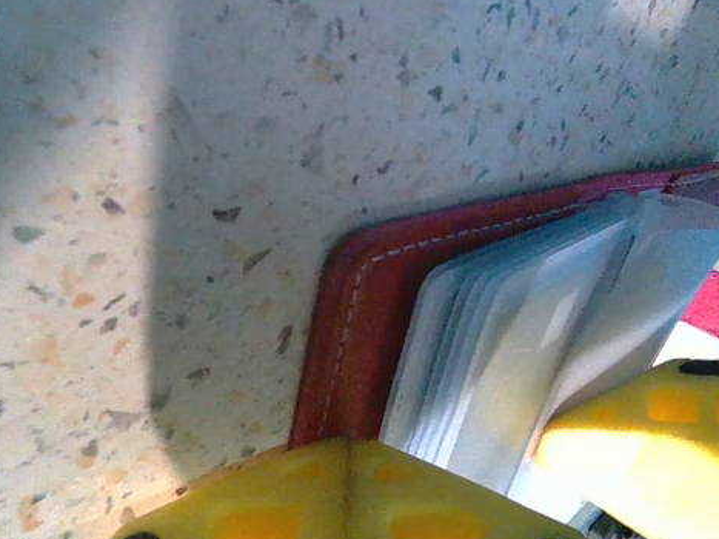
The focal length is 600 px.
<question>Between the card holder at [361, 331] and the spot at [672, 228], which is nearer the lens?
A. the card holder at [361, 331]
B. the spot at [672, 228]</question>
<answer>A.</answer>
<question>does the spot at [418, 222] exceed 20 centimetres in distance from the camera
A. Yes
B. No</question>
<answer>B.</answer>
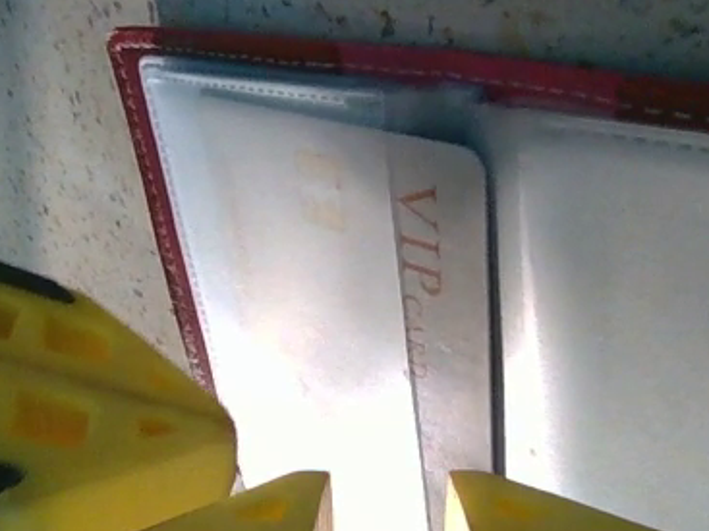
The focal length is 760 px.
<question>Between the spot at [167, 352] and the pale pinkish credit card at [339, 280], which is nearer the lens?
A. the pale pinkish credit card at [339, 280]
B. the spot at [167, 352]</question>
<answer>A.</answer>
<question>does the spot at [512, 215] exceed 20 centimetres in distance from the camera
A. No
B. Yes</question>
<answer>A.</answer>
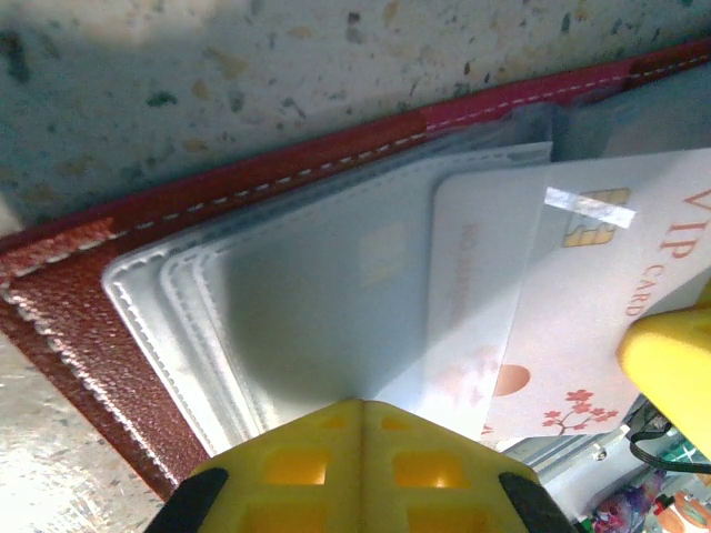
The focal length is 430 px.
<question>does the spot at [341, 213] exceed 11 centimetres in distance from the camera
A. Yes
B. No</question>
<answer>B.</answer>
